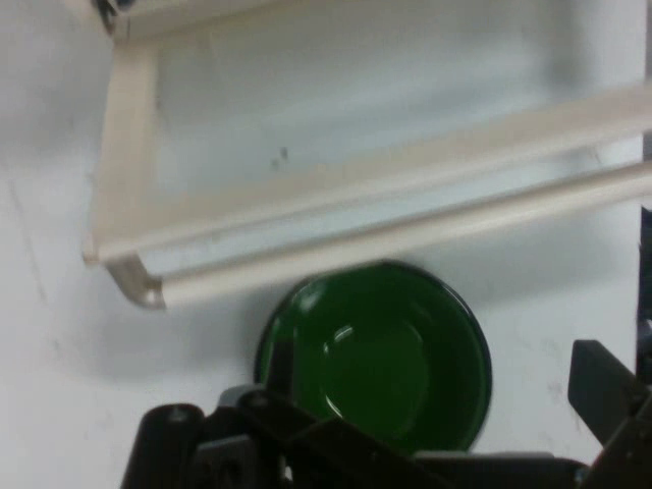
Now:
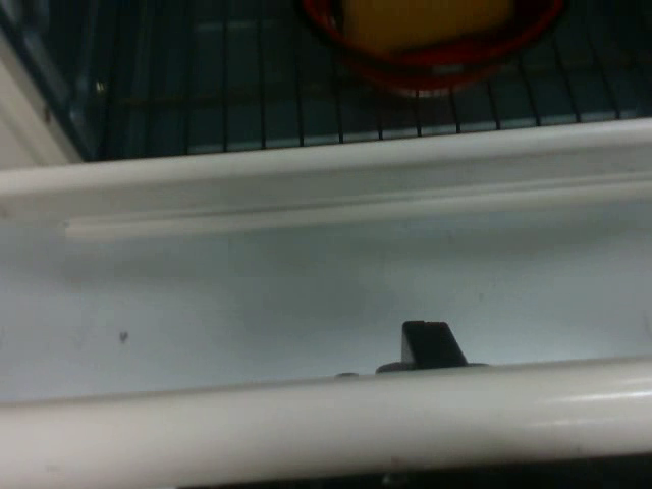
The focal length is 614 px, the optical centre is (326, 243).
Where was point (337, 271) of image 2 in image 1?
[292, 24]
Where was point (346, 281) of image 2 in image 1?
[300, 30]
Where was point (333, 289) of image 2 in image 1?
[291, 38]
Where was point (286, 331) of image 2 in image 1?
[263, 73]
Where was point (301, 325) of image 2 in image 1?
[272, 67]
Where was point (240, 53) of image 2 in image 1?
out of view
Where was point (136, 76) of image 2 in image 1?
out of view
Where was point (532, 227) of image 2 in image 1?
out of view
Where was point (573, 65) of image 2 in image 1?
out of view
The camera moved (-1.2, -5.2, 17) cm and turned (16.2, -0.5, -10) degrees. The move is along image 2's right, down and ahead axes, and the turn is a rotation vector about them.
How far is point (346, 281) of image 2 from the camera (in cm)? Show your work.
In image 1: (300, 30)
Lens distortion: small
Without the rotation = (300, 30) rotated by (-16.2, 0.5, 10) degrees = (327, 210)
Shift in y = 210 - 281 = -71 px
Pixels from centre = 210 - 243 = -33 px
Depth = (focal length * move down - pixels from centre * move ahead) / shift = (614 * (-5.2) - (-33) * 17) / (-71) = (-3192.8 - (-561)) / (-71) = -2631.8 / (-71) = 37.1 cm
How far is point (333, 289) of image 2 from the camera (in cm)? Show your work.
In image 1: (291, 38)
Lens distortion: small
Without the rotation = (291, 38) rotated by (-16.2, 0.5, 10) degrees = (318, 216)
Shift in y = 216 - 289 = -73 px
Pixels from centre = 216 - 243 = -27 px
Depth = (focal length * move down - pixels from centre * move ahead) / shift = (614 * (-5.2) - (-27) * 17) / (-73) = (-3192.8 - (-459)) / (-73) = -2733.8 / (-73) = 37.4 cm
